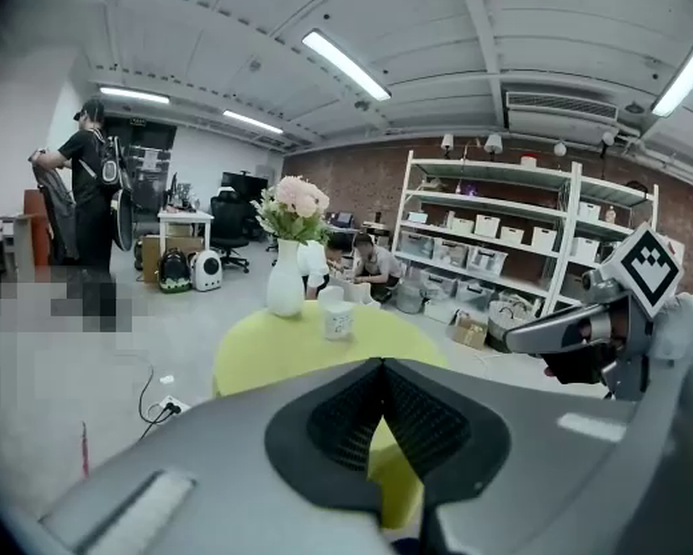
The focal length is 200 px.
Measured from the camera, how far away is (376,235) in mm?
3136

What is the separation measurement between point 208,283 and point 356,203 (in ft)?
9.37

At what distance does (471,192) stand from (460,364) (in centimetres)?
194.2

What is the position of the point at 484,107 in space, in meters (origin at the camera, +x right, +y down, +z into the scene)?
(1.807, -2.344, 1.811)

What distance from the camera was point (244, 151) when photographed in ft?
14.77

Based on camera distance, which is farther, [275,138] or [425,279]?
[275,138]

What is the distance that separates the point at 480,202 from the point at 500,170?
462 millimetres

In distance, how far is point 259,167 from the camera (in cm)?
489.8

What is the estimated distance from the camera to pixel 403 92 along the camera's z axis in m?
2.11

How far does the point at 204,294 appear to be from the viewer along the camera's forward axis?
1.95 m

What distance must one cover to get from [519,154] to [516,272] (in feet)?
5.37

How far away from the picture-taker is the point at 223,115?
10.682 feet

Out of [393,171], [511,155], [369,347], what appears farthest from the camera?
[393,171]

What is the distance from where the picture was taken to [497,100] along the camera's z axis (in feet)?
4.63

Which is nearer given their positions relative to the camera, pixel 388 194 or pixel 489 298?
pixel 489 298

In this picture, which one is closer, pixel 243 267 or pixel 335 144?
pixel 243 267

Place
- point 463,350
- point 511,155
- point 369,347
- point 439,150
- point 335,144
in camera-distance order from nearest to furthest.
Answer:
point 369,347 < point 463,350 < point 511,155 < point 439,150 < point 335,144

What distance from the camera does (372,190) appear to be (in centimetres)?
349.4

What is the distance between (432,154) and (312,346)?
3.36 m

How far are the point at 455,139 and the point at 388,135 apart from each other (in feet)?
4.01

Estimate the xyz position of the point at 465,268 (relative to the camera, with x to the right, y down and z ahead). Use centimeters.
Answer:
(134.9, -8.8, 204.0)

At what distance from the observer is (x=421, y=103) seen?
2.23m

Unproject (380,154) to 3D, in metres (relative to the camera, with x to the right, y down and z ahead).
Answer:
(0.573, -2.275, 3.290)
